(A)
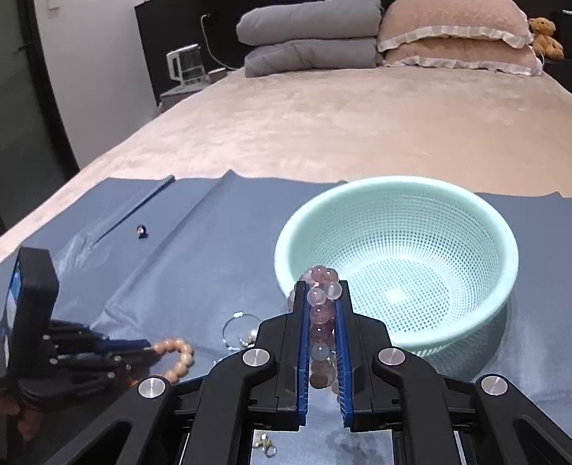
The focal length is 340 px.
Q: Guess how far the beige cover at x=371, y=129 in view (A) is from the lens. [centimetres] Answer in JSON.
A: {"estimate_cm": 65.7}
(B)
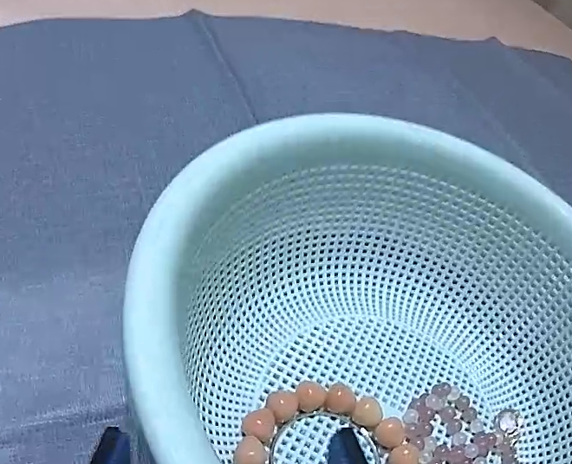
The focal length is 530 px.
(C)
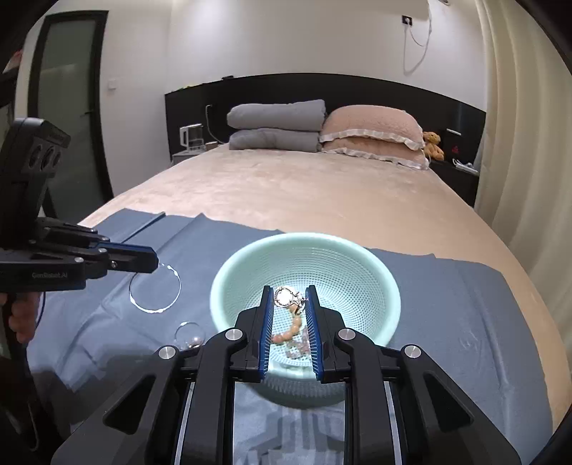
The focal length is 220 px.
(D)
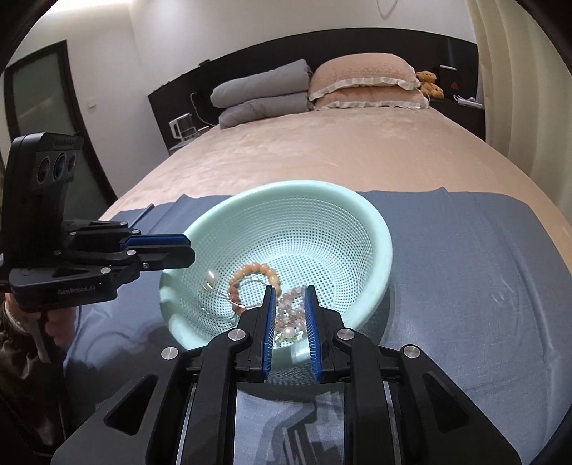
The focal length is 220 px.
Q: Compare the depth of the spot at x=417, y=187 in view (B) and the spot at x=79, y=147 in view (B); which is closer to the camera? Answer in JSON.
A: {"estimate": "spot at x=417, y=187 in view (B)"}
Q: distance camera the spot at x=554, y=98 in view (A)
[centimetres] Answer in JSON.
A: {"estimate_cm": 72.4}
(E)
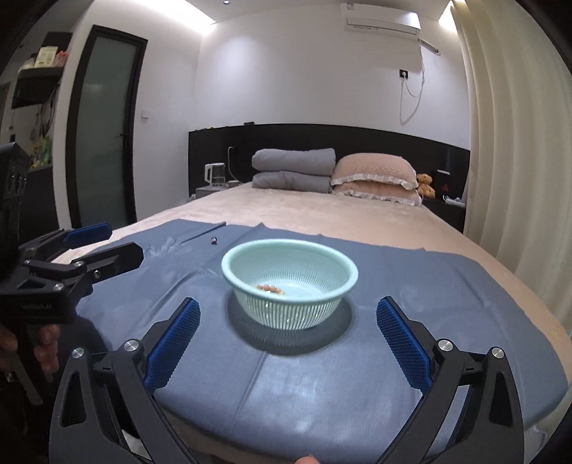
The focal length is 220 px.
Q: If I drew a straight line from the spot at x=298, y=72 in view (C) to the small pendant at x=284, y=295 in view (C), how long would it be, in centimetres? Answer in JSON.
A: {"estimate_cm": 183.0}
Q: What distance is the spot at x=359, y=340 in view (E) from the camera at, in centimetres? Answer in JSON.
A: {"estimate_cm": 27.3}
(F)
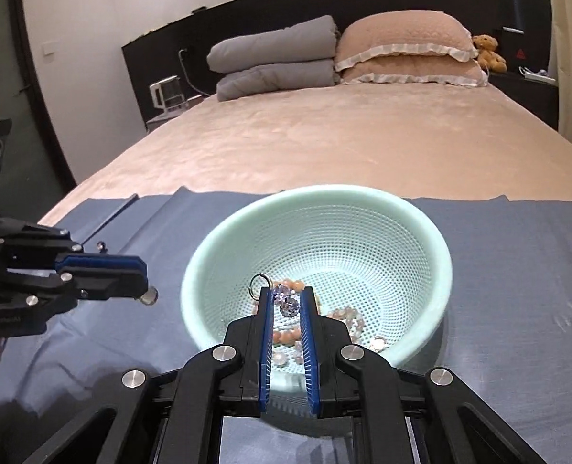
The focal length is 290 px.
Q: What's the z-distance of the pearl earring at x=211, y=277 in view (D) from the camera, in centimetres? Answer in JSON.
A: {"estimate_cm": 24.2}
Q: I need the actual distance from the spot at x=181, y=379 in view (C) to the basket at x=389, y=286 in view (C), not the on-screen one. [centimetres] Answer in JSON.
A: {"estimate_cm": 22.7}
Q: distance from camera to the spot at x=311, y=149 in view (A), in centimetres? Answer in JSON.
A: {"estimate_cm": 61.8}
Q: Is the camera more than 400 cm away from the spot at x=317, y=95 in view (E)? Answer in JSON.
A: {"estimate": false}
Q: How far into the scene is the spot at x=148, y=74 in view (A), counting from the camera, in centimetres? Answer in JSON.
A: {"estimate_cm": 207.4}
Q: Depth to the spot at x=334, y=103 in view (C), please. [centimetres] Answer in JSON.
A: {"estimate_cm": 140.1}
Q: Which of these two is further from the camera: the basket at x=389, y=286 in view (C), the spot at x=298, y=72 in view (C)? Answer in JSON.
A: {"estimate": "spot at x=298, y=72 in view (C)"}
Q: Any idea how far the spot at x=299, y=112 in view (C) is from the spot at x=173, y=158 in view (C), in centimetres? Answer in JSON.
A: {"estimate_cm": 110.1}
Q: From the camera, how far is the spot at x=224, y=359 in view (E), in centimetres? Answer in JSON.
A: {"estimate_cm": 24.2}
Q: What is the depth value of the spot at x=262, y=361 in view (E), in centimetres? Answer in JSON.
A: {"estimate_cm": 24.4}
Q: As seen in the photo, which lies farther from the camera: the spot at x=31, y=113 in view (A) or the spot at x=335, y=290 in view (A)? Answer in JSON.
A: {"estimate": "spot at x=31, y=113 in view (A)"}
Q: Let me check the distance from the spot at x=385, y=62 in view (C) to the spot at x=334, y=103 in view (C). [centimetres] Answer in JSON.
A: {"estimate_cm": 57.6}
